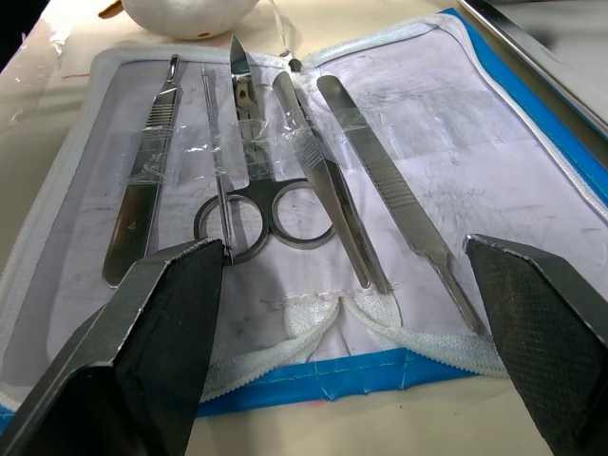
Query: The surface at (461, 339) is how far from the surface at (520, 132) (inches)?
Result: 3.1
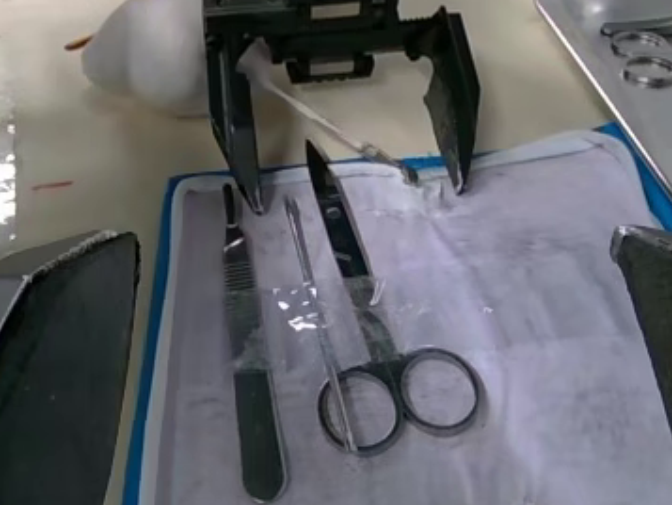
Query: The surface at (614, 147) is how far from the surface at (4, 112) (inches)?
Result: 10.6
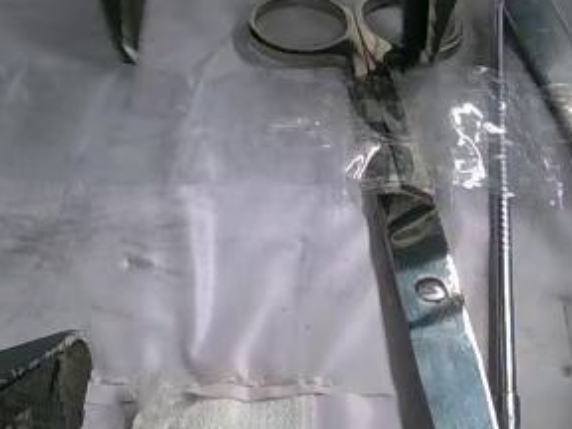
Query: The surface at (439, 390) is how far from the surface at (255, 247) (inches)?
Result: 1.4
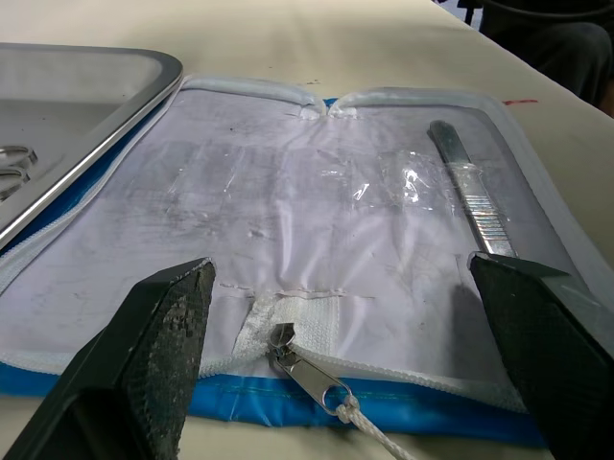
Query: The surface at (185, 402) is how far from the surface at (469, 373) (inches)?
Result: 2.5
